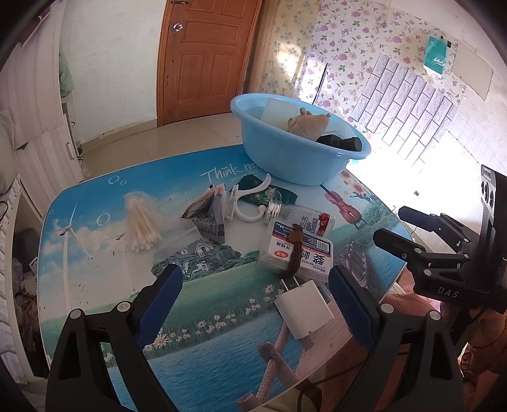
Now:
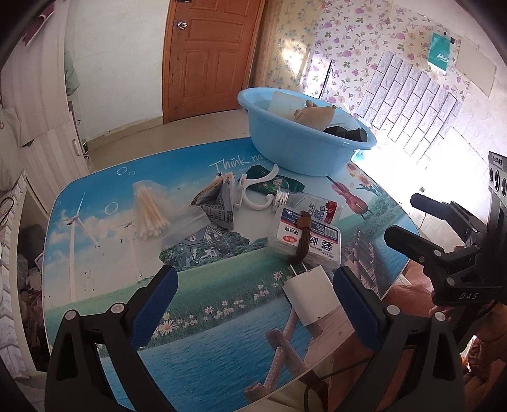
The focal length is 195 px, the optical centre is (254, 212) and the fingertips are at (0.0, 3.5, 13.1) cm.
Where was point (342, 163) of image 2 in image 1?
[336, 172]
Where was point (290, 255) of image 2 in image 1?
[282, 270]
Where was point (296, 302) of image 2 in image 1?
[288, 316]
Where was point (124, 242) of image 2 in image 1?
[116, 255]
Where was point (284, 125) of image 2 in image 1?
[276, 135]
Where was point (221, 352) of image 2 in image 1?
[214, 365]
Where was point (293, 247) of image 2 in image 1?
[285, 262]
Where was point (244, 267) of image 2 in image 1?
[236, 281]
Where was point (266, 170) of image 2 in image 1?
[258, 180]
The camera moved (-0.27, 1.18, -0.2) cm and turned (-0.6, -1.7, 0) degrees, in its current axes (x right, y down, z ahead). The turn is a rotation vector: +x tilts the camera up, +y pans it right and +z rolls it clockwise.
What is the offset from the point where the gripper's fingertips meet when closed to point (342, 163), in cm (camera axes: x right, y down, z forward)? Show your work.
Same point in image 1: (336, 172)
Lens distortion: small
Without the rotation = (336, 172) rotated by (0.6, 1.7, 0) degrees = (343, 169)
Shift in y = 169 - 163 = 6 px, too small to triangulate
Estimated depth ≈ 29.0 cm
Right of the camera ≈ 14.5 cm
Down from the camera ≈ -8.0 cm
From the fingertips = (right, down, depth) - fingertips = (14.5, -8.0, 29.0) - (0.0, 3.5, 13.1) = (14.5, -11.5, 15.9) cm
Between the fingers? no
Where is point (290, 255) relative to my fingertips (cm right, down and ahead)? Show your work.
Same point in image 1: (282, 270)
Lens distortion: small
Without the rotation = (282, 270) rotated by (0.6, 1.7, 0) degrees = (288, 268)
Shift in y = 268 - 255 = 13 px
Pixels from centre = 268 - 212 = 56 px
Depth = (focal length × move down - pixels from centre × move ahead) / shift = (195 × 1.18 - 56 × (-0.2)) / 13 = (230.1 - (-11.2)) / 13 = 241.3 / 13 = 18.6 cm
Right of the camera = (x - centre x) × depth / focal length = (290 - 254) × 18.6 / 195 = 3.4 cm
Down from the camera = (y - centre y) × depth / focal length = (255 - 212) × 18.6 / 195 = 4.1 cm
From the fingertips = (right, down, depth) - fingertips = (3.4, 4.1, 18.6) - (0.0, 3.5, 13.1) = (3.4, 0.6, 5.5) cm
Between the fingers? no
